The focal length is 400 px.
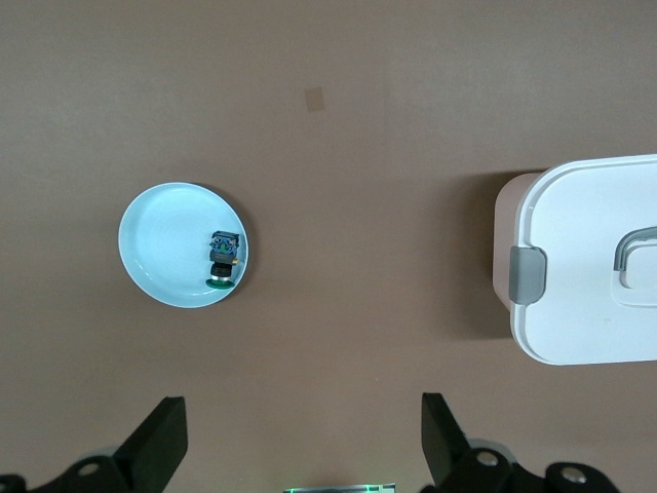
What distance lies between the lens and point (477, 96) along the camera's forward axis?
1.734 feet

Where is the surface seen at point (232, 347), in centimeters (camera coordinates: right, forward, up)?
(-15.6, 62.5, -15.2)

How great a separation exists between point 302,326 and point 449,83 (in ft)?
1.322

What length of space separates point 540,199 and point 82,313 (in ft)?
2.142

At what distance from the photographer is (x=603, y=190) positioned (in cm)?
40.8

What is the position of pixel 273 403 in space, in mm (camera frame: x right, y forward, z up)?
(-95, 651, -249)

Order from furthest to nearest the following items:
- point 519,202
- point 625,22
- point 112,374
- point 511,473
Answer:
point 112,374, point 625,22, point 519,202, point 511,473

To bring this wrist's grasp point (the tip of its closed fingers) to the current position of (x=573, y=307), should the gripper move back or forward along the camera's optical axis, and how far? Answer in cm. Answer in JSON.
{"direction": "forward", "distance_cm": 27.8}

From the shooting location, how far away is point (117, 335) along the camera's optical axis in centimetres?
62.0

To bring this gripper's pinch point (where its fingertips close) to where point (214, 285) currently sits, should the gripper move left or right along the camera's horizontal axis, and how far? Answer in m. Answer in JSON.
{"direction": "left", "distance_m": 0.157}

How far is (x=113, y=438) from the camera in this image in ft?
2.198

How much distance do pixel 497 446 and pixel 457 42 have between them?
2.066 feet

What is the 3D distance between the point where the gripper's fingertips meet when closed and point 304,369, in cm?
48.8

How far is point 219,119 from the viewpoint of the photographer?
537 millimetres

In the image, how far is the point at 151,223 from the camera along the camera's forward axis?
571mm

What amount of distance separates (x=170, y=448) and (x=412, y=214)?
48.2 cm

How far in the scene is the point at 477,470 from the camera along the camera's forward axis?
0.099 meters

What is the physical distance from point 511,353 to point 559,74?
41.0 centimetres

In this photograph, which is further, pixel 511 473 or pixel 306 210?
pixel 306 210

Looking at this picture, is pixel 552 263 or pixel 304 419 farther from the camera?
pixel 304 419

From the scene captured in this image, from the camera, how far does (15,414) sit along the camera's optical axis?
657 mm

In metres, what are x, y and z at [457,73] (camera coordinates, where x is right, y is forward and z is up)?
(0.165, 0.521, 0.234)

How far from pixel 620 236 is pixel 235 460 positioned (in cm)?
65.8

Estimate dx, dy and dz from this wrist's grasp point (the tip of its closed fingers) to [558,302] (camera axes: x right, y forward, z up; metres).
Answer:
(0.264, 0.277, 0.005)

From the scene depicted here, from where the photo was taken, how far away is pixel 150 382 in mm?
642

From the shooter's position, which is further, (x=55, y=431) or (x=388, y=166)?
(x=55, y=431)

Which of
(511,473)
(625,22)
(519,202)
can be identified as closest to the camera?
(511,473)
